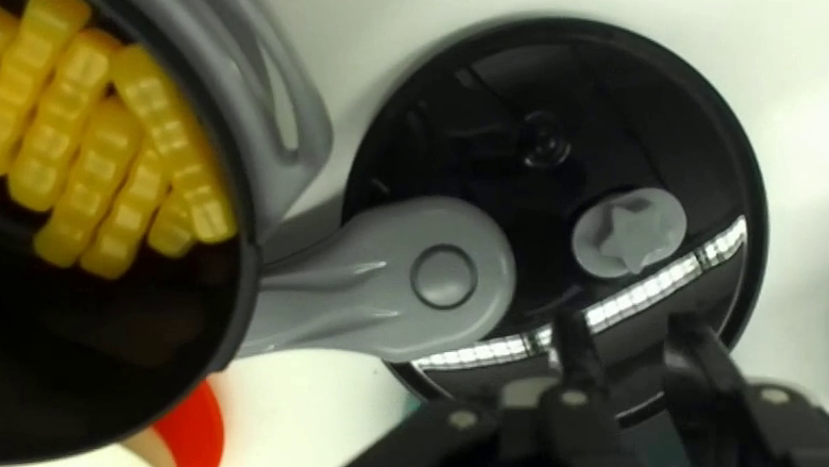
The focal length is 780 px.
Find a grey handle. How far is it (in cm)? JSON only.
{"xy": [388, 287], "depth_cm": 20.8}
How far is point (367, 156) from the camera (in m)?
0.222
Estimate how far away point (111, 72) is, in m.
0.192
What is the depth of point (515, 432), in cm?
12.6
